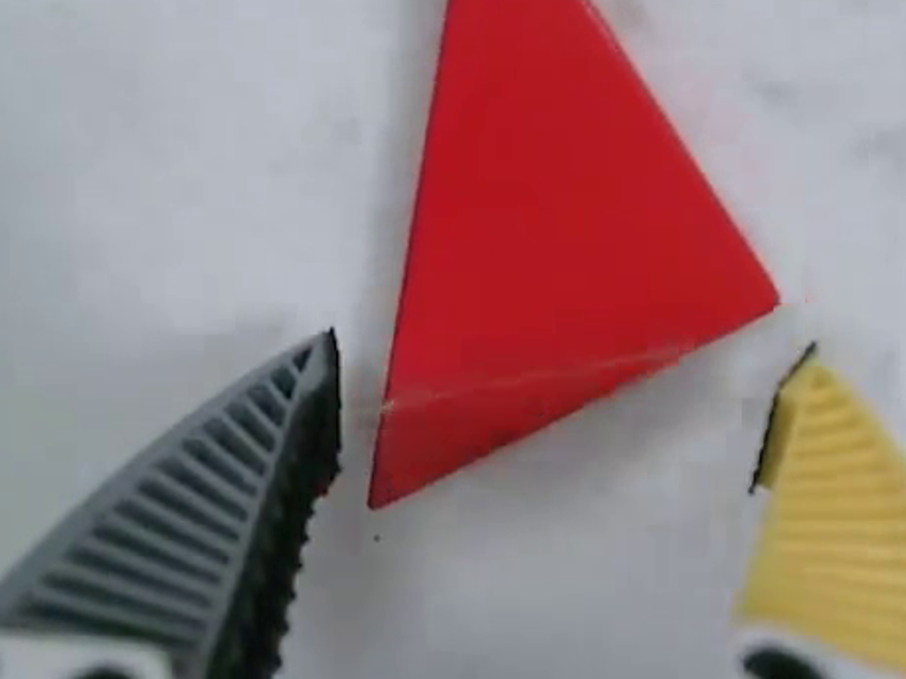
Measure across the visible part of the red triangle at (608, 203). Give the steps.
Physical span ≈ 4.2 cm
Edges: (420, 173), (737, 224)
Apparent span = √((737 − 420)² + (224 − 173)²) = 321 px
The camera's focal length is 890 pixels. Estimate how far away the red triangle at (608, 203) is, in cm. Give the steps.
Distance from the camera = focal length × physical span / apparent span = 890 × 4.2 / 321 = 11.6 cm
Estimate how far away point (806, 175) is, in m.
0.120
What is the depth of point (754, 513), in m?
0.142
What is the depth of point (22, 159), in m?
0.134
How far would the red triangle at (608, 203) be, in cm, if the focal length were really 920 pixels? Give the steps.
Distance from the camera = focal length × physical span / apparent span = 920 × 4.2 / 321 = 12.0 cm
